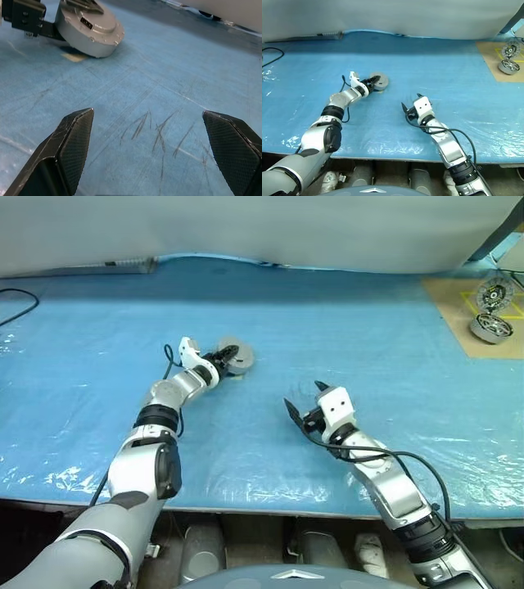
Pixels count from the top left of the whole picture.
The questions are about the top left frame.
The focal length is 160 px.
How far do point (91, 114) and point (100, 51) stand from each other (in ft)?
0.464

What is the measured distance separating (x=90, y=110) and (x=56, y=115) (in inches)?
2.56

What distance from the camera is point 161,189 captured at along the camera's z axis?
0.114 meters

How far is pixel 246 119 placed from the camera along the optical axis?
0.187m

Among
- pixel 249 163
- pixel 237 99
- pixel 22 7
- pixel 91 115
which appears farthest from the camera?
pixel 237 99

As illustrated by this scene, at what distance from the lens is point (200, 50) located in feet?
1.061

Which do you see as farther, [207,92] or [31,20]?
[207,92]

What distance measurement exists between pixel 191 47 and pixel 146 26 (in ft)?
0.386

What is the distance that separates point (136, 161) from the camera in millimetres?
126

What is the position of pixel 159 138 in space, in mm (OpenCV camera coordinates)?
(27, 36, 146)

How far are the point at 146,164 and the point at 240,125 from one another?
2.95 inches

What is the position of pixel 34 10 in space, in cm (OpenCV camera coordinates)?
(-9.9, -9.4, 16.8)

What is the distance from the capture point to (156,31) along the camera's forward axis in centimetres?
36.7

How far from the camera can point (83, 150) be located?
0.269 feet

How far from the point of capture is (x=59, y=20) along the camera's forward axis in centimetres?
19.5

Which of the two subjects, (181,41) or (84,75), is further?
(181,41)

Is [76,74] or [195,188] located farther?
[76,74]

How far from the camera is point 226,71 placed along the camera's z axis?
0.273 metres

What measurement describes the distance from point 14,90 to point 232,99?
25.4cm

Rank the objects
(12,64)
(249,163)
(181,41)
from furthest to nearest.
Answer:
(181,41) → (12,64) → (249,163)

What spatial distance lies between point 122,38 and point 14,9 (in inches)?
5.08

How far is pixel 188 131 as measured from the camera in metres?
0.158

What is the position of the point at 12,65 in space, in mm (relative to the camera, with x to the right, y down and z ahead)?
(-134, -39, 184)
